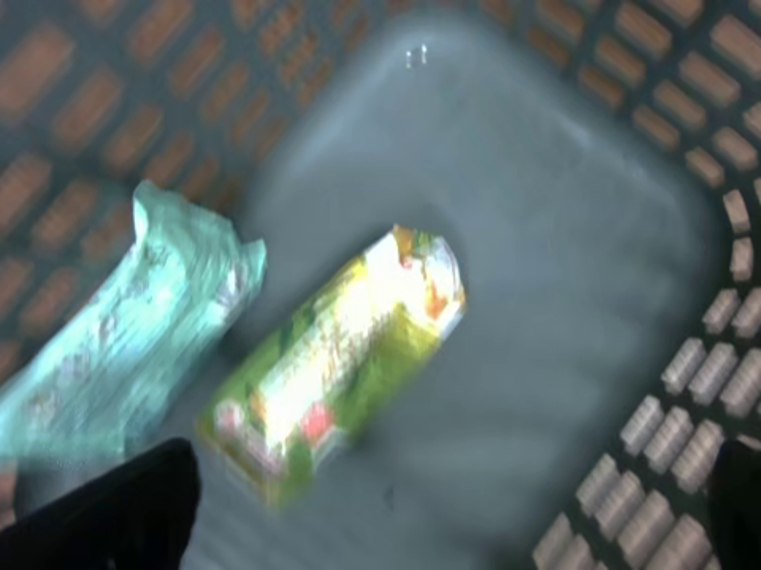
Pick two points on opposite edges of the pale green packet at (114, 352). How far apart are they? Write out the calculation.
True size ≈ 12.8 cm
Edges: (36, 459), (216, 214)
Size in pixels = √((216 - 36)² + (459 - 214)²) = 304 px
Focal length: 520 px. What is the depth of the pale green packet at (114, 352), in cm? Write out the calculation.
Distance = focal length · true size / size in pixels = 520 · 12.8 / 304 = 21.9 cm
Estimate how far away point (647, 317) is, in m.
0.275
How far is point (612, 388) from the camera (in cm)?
26.8
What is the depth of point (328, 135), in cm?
27.9
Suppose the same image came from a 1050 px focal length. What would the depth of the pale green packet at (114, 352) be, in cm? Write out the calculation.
Distance = focal length · true size / size in pixels = 1050 · 12.8 / 304 = 44.2 cm
